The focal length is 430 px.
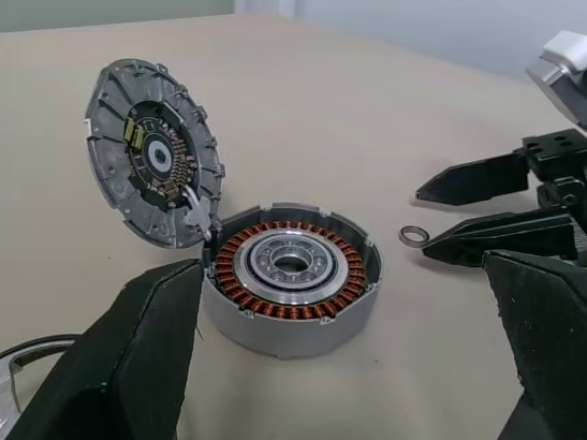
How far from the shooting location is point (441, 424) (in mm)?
166

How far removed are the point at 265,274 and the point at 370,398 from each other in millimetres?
69

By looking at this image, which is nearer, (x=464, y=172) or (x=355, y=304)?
(x=355, y=304)

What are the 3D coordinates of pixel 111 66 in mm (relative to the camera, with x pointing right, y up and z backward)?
(-73, 62, -170)

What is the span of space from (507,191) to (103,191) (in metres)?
0.252

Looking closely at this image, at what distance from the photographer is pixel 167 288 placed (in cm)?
8.2

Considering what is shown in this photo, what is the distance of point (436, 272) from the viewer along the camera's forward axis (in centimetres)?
23.9

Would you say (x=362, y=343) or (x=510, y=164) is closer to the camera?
(x=362, y=343)

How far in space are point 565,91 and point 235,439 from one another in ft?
0.702

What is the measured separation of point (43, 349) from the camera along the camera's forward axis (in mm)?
163

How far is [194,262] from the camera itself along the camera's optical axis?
9.8 cm

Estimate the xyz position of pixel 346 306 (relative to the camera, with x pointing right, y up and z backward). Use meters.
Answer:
(0.023, -0.038, -0.186)

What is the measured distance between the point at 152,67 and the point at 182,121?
0.029 m

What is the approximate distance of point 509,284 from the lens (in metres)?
0.093

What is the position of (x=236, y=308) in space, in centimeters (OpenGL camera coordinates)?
(-2.3, -3.6, -17.2)

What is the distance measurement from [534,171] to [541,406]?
0.657ft

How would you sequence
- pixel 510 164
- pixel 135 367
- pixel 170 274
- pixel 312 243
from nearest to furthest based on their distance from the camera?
1. pixel 135 367
2. pixel 170 274
3. pixel 312 243
4. pixel 510 164

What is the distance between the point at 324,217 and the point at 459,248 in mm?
78

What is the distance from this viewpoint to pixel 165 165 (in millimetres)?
197

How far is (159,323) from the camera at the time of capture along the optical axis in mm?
75

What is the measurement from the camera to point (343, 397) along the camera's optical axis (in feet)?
0.560

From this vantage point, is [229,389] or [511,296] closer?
[511,296]

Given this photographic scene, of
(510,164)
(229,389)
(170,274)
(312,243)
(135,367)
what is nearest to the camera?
(135,367)
